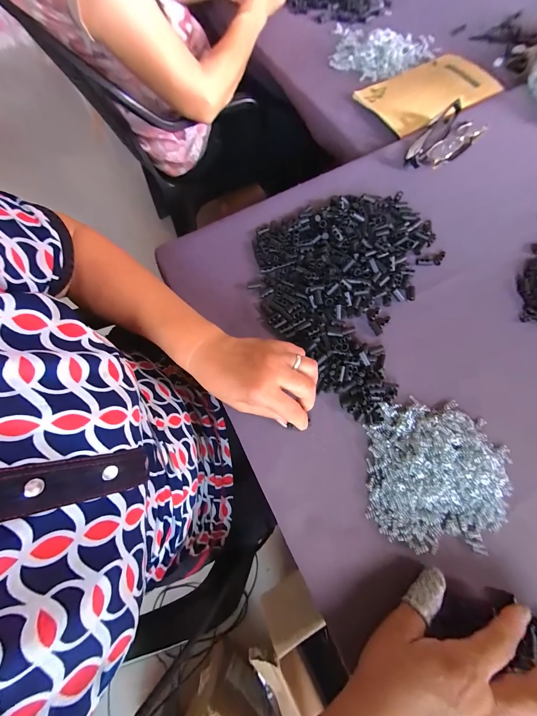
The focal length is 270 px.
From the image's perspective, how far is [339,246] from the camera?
0.353m

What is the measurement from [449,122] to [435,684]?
2.219 feet

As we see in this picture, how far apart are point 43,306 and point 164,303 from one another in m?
0.123

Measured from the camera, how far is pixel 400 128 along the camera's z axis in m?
0.440

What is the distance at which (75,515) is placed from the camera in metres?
0.180

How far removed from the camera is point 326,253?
35.1 centimetres

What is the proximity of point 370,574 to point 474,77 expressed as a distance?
787mm

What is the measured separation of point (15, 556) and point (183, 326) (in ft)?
0.674

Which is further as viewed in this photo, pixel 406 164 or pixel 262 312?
pixel 406 164

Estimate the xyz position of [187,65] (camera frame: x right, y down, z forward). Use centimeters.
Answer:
(-13.8, -49.9, 45.7)

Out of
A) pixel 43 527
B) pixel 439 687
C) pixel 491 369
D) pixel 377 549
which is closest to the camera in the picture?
pixel 43 527

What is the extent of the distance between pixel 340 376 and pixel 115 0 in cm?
58.3

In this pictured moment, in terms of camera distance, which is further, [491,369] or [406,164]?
[406,164]

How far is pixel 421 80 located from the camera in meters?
0.495

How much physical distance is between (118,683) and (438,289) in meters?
1.126

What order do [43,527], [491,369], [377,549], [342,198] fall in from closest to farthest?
[43,527], [377,549], [491,369], [342,198]

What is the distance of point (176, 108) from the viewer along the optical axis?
50.6 cm

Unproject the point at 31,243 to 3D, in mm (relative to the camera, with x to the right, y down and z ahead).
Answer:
(-199, -96, 225)

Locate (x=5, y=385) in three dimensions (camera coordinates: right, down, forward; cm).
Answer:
(-16.3, 1.7, 16.6)

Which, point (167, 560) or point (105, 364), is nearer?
point (105, 364)

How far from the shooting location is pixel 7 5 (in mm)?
401

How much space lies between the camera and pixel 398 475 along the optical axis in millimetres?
275

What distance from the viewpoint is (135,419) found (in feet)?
0.754
